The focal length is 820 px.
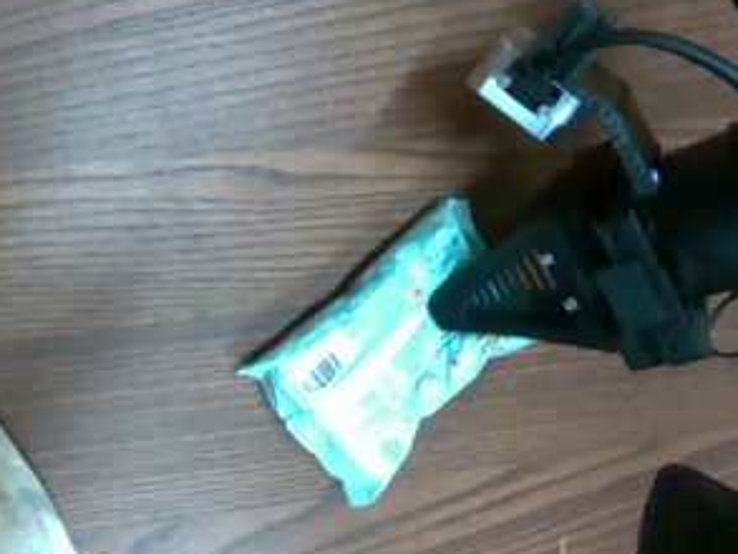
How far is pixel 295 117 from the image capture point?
14.73 inches

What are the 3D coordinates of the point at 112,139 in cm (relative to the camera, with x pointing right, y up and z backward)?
(-11.2, 6.0, -34.2)

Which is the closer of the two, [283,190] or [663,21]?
[283,190]

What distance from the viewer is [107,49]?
0.34 metres

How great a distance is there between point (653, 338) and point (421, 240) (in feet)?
0.35

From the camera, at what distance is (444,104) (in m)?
0.40

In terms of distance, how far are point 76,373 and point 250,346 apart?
0.261 feet

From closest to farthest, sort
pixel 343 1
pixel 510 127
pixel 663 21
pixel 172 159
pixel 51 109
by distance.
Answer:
pixel 51 109
pixel 172 159
pixel 343 1
pixel 510 127
pixel 663 21

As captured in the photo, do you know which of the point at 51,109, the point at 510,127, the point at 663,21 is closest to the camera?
the point at 51,109

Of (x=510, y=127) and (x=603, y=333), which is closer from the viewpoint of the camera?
(x=603, y=333)

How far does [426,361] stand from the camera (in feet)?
1.28

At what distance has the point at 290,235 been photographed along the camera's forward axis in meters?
0.38

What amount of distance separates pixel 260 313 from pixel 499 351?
0.12 meters

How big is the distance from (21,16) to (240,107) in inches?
4.09

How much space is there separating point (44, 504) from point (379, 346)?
0.532 ft

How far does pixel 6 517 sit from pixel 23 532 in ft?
0.04

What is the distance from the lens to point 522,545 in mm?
444

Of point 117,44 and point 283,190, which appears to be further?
point 283,190

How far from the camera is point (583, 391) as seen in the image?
44.9cm

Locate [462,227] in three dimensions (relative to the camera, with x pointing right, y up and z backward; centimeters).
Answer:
(4.0, 2.3, -39.1)

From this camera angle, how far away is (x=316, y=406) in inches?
14.49

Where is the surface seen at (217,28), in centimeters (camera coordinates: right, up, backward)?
(-6.7, 11.1, -35.6)

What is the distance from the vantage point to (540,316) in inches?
14.38
